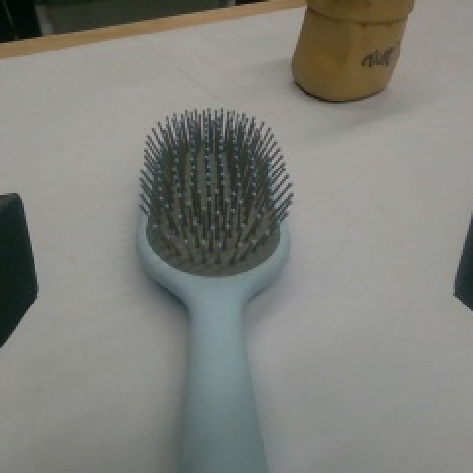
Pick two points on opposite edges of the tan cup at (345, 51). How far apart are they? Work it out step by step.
Physical size ~ 7.8 cm
Opposite edges: (294, 51), (399, 51)
Apparent size = 399 - 294 = 105 px
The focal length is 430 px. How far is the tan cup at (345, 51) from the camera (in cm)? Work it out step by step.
Distance = focal length * physical size / apparent size = 430 * 7.8 / 105 = 31.9 cm
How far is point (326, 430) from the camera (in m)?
0.152
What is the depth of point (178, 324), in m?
0.183
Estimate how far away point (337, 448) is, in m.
0.147
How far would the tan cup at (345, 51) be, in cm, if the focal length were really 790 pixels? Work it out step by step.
Distance = focal length * physical size / apparent size = 790 * 7.8 / 105 = 58.7 cm
